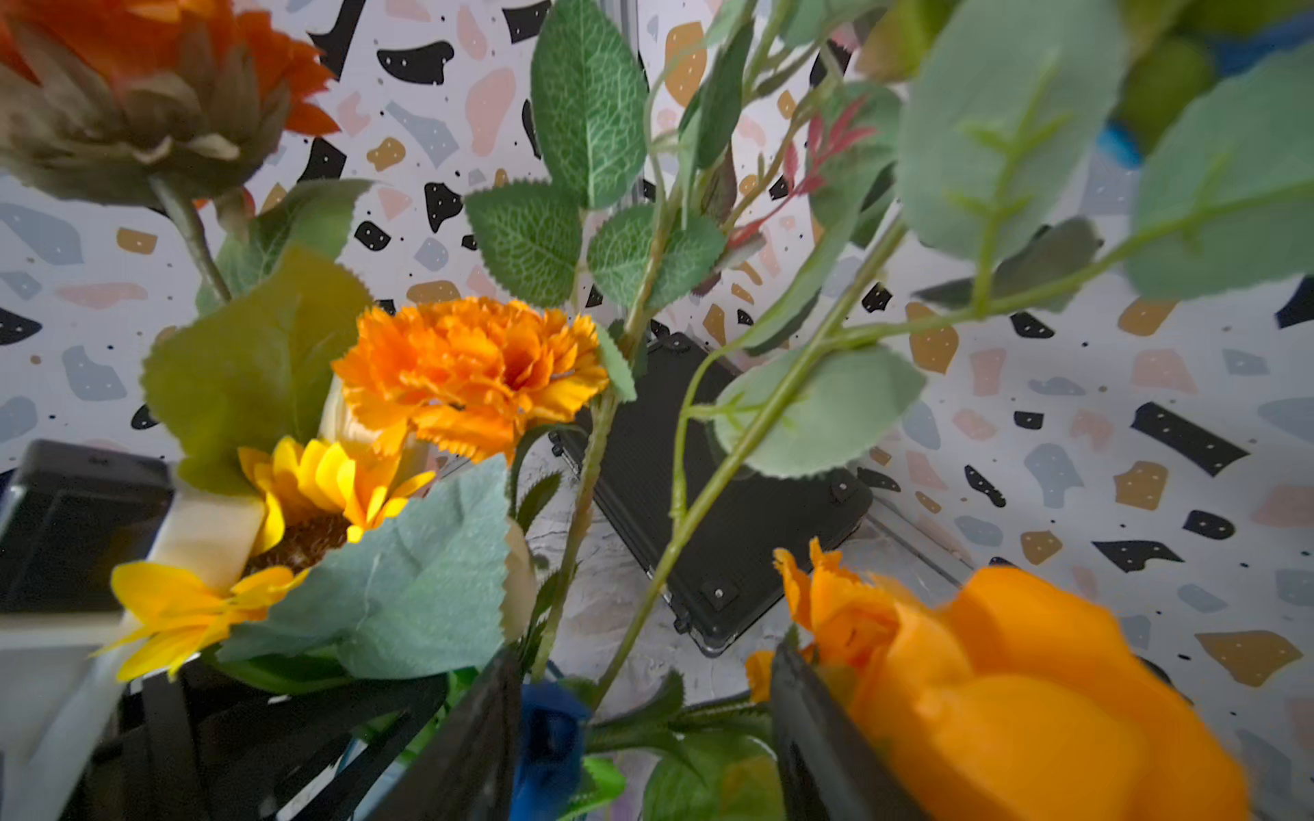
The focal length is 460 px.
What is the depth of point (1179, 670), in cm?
36.6
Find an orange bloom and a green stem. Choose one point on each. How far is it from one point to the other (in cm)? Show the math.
Orange bloom: at (472, 369), depth ≈ 11.8 cm
Green stem: at (180, 209), depth ≈ 13.8 cm
Gap across the image ≈ 10.6 cm
Depth gap = 13.8 - 11.8 = 2.0 cm
Total distance = √(gap across the image² + depth gap²) = √(10.6² + 2.0²) = 10.8 cm
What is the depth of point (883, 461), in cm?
49.0
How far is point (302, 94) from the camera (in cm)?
15.5
